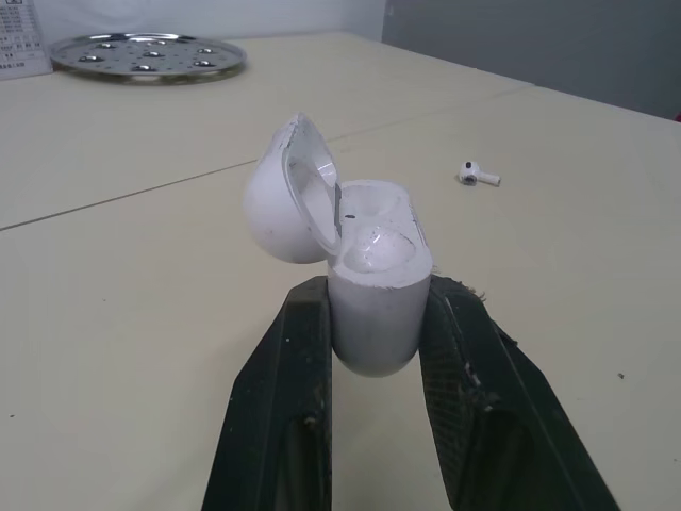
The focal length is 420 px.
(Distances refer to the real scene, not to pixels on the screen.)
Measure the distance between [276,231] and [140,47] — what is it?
0.499 metres

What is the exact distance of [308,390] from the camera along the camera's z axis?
6.2cm

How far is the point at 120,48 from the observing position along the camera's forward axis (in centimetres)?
44.7

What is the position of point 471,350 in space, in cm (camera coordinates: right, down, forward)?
(2.1, 1.5, 6.6)

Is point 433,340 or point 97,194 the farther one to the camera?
point 97,194

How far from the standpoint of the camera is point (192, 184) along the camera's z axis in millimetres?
238

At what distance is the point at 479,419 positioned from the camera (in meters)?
0.060

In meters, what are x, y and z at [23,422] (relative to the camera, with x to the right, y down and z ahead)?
(-0.089, 0.046, 0.115)

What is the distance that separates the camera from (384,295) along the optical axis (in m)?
0.075

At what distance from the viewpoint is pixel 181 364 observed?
135 millimetres

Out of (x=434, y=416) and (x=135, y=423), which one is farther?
(x=135, y=423)

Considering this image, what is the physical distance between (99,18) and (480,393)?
59.5cm

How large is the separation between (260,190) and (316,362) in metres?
0.031

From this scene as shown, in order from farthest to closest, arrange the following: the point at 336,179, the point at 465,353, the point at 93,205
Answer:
1. the point at 93,205
2. the point at 336,179
3. the point at 465,353

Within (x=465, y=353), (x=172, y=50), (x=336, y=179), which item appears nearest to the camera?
(x=465, y=353)

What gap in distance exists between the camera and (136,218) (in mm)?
205

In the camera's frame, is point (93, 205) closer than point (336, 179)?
No

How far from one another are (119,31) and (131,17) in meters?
0.022

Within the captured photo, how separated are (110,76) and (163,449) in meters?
0.400

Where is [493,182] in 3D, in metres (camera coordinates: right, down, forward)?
(0.099, -0.050, 0.274)

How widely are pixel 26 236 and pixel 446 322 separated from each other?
0.198 m

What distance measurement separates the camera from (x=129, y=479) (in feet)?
0.346

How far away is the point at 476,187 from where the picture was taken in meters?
0.272
